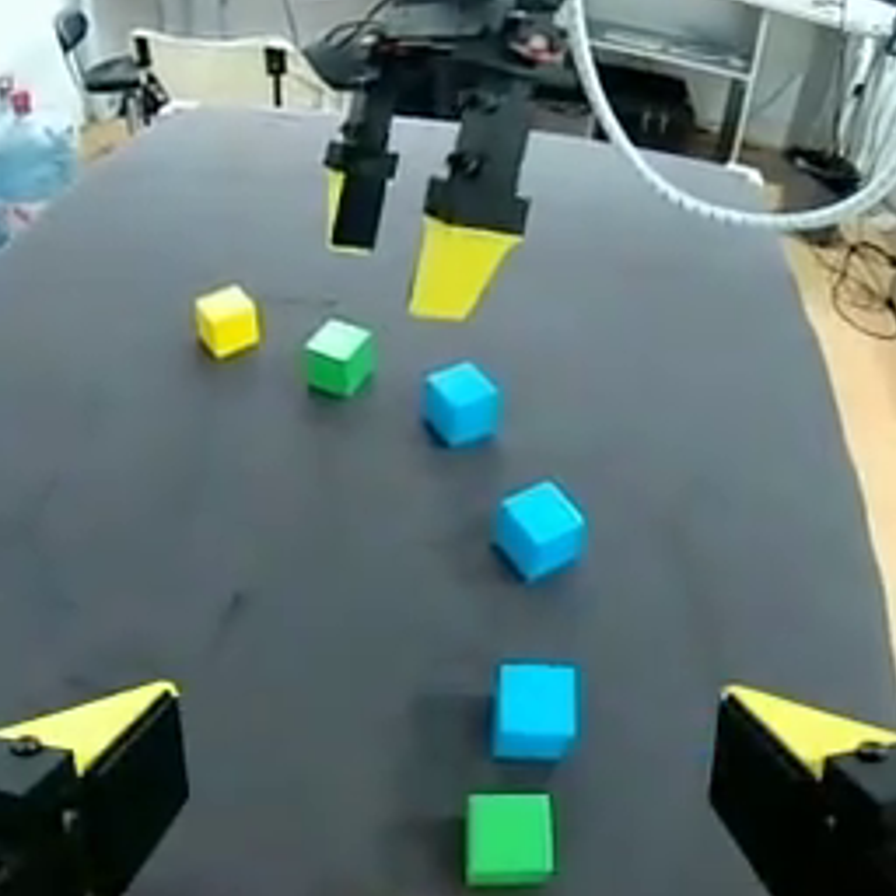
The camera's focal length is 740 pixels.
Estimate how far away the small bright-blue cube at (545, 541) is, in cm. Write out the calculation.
True span ≈ 4.1 cm
Endpoints: (522, 494), (559, 569)
Span in pixels = √((559 - 522)² + (569 - 494)²) = 84 px
Depth = focal length · true span / span in pixels = 740 · 4.1 / 84 = 36.1 cm
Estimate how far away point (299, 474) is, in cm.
39.4
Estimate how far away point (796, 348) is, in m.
0.505
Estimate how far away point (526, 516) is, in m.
0.342
